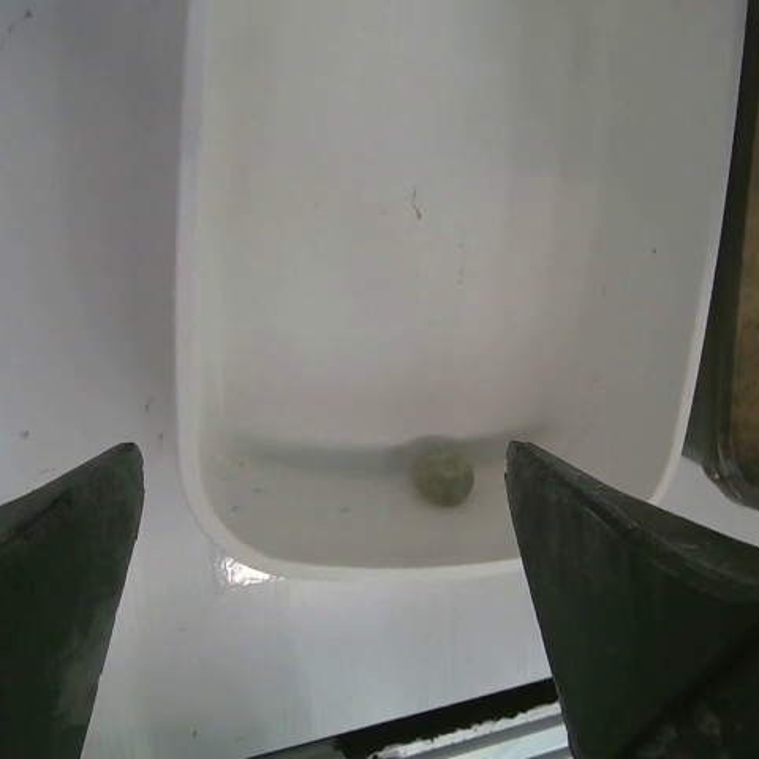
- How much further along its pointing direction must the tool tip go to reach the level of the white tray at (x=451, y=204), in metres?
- 0.227 m
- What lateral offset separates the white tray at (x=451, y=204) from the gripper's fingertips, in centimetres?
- 7.3 cm right
